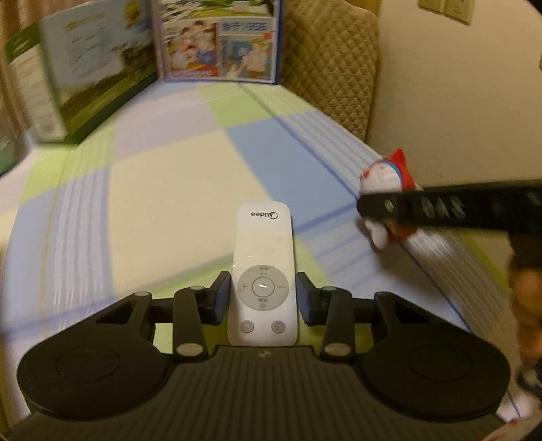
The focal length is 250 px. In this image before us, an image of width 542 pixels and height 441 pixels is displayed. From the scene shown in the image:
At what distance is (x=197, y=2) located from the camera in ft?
0.99

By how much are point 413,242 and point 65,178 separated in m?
0.38

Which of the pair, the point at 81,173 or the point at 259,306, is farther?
the point at 81,173

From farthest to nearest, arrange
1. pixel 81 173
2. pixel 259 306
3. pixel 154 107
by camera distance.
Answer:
pixel 154 107
pixel 81 173
pixel 259 306

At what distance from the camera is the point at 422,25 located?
446 millimetres

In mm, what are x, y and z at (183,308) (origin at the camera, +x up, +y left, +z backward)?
(-33, 29, -83)

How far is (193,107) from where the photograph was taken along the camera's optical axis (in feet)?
1.13

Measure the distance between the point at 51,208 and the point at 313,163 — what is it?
29.4cm

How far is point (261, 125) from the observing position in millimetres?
309

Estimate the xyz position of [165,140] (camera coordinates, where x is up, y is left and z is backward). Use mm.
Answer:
(90, 121, -282)

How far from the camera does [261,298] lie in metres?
0.14

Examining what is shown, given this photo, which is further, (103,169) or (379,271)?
(103,169)

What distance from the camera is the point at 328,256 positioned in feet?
0.60

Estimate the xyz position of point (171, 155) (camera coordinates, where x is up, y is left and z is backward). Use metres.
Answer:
(0.066, 0.103, -0.262)

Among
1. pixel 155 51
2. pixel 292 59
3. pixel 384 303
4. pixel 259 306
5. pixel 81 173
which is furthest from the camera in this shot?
pixel 292 59

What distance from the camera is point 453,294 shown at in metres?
0.16

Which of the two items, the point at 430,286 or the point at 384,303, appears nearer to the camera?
the point at 384,303

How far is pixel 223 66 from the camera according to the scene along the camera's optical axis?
394 millimetres

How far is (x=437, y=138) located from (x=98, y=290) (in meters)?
0.81

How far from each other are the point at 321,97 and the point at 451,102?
376 mm

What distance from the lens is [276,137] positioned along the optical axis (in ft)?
0.95

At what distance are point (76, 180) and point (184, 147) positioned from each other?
0.14 m

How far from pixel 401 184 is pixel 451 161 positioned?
615 mm
